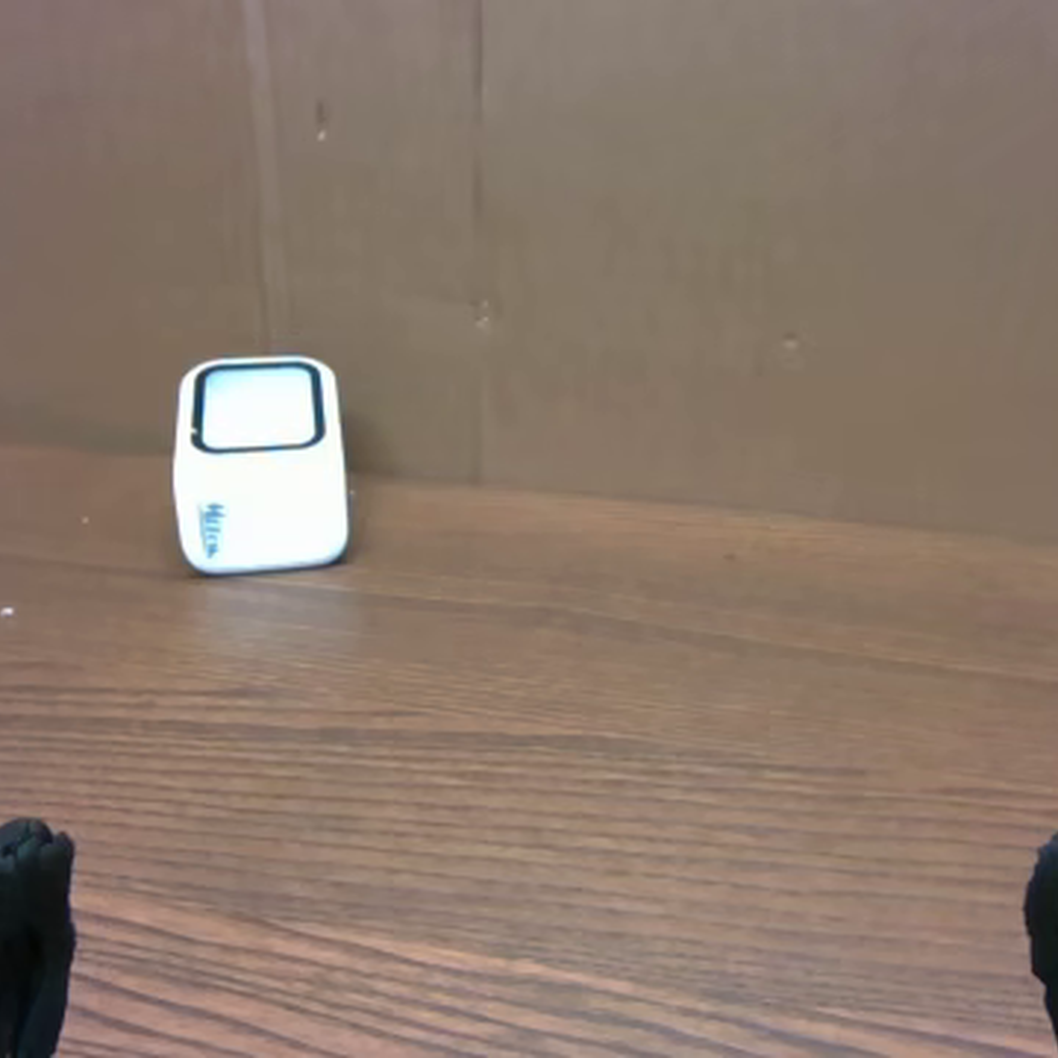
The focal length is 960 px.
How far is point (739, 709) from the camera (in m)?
0.43
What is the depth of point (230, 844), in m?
0.35
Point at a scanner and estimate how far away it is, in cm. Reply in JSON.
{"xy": [263, 465], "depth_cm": 51.2}
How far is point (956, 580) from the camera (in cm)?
55.1
